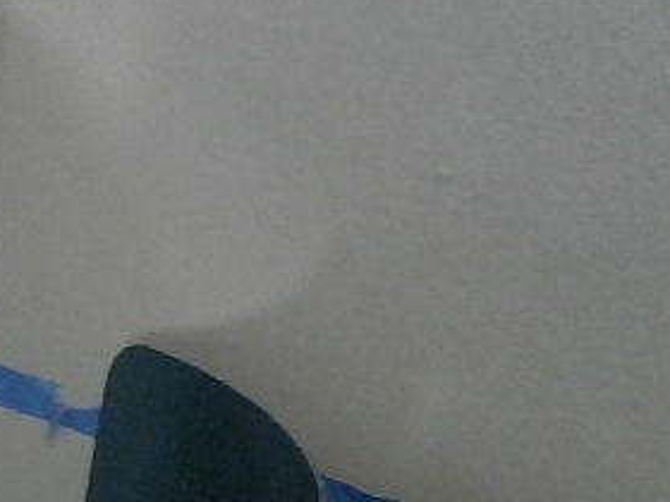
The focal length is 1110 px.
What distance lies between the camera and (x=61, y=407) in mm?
262

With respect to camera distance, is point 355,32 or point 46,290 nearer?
point 355,32

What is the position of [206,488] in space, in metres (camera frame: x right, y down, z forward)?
(-0.028, 0.052, 0.242)

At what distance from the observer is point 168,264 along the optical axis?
0.26m

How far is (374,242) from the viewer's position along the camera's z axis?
0.24 meters

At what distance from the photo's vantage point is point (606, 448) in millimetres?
230

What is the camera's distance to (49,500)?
10.38 inches

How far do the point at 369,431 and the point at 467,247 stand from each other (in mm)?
45

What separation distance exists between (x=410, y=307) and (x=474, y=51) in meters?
0.06

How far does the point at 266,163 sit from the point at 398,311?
44mm

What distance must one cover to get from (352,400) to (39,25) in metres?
0.12

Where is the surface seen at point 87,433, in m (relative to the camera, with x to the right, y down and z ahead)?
(-0.059, 0.044, 0.261)

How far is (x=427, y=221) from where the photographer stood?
0.24 m

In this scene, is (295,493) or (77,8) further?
(77,8)

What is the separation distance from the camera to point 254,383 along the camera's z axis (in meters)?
0.25

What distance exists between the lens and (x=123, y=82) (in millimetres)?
256

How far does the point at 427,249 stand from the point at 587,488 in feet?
0.19

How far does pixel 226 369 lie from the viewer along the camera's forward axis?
9.91 inches

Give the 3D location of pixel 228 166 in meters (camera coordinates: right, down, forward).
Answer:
(-0.024, -0.019, 0.250)

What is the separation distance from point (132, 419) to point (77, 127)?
7.0 centimetres
